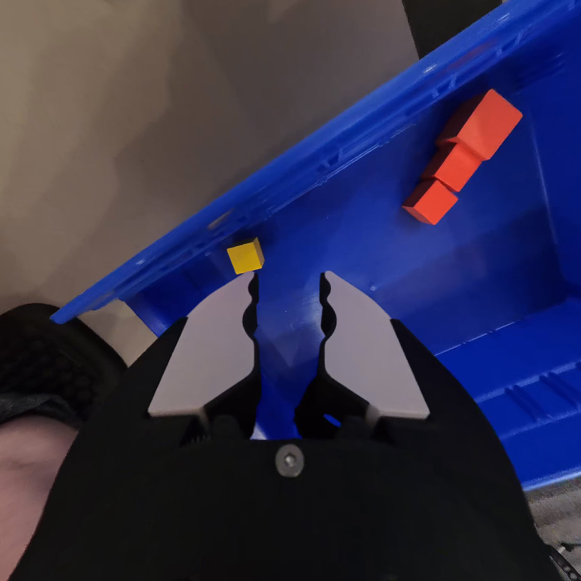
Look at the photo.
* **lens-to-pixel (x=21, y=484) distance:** 18 centimetres.
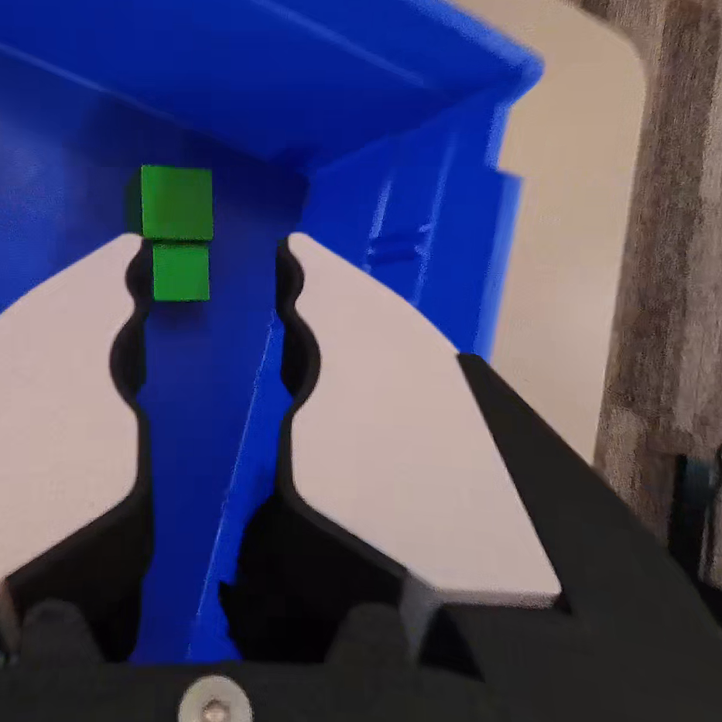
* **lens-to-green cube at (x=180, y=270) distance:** 20 centimetres.
